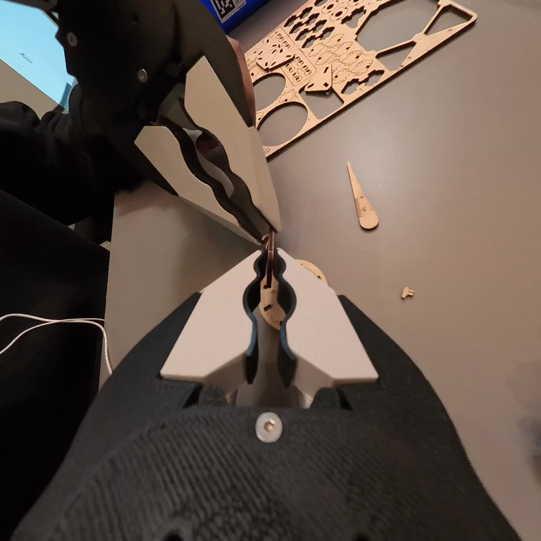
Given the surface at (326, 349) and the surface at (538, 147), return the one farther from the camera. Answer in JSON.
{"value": "surface at (538, 147)"}
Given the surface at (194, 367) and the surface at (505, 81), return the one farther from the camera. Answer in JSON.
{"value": "surface at (505, 81)"}
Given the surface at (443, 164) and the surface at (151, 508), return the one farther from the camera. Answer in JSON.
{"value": "surface at (443, 164)"}
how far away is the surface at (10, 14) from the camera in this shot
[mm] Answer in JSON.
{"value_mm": 2746}
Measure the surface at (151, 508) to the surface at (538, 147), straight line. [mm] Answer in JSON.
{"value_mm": 226}
